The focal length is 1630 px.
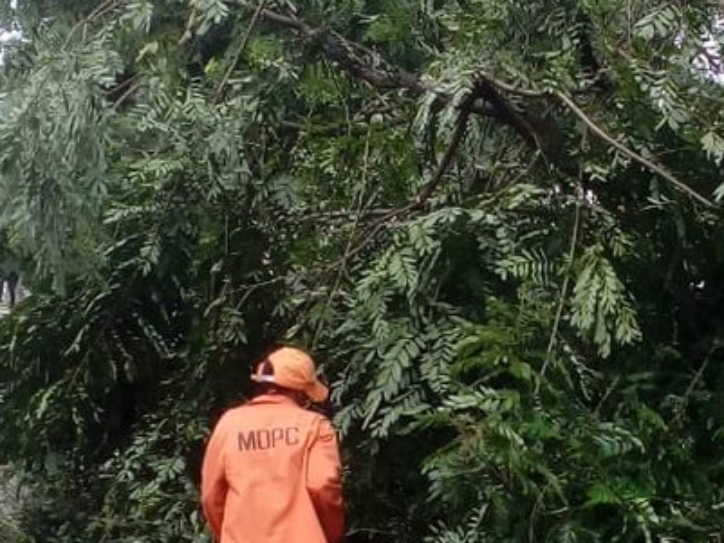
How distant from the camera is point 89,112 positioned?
6.71m

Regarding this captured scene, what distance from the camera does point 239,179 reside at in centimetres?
766

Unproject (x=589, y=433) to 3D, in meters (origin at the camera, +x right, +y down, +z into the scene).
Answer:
(0.78, 0.56, 5.53)

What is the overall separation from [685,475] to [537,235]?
1.27 metres

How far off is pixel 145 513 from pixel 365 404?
50.9 inches

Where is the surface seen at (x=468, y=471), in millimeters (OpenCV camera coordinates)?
(361, 679, 5508)

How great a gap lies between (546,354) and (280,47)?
2397 mm

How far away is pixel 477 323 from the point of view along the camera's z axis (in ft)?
21.2

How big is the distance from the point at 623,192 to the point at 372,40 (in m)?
2.69

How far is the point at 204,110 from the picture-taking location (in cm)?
748

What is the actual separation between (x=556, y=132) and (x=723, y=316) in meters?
1.07

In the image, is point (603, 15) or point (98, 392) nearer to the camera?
point (603, 15)

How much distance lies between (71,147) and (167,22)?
132 cm

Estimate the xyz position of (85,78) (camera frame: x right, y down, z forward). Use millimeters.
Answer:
(-1109, -778, 6742)

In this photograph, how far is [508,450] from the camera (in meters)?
5.40

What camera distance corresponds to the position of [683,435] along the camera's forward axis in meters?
6.03

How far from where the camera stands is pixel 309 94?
7.76m

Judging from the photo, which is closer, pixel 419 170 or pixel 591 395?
pixel 591 395

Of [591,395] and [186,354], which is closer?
[591,395]

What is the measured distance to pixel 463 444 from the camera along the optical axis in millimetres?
5563

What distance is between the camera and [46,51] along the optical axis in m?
7.08
